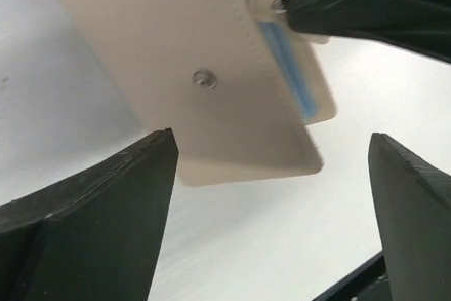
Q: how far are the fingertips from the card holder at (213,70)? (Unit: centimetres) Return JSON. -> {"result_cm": 3}
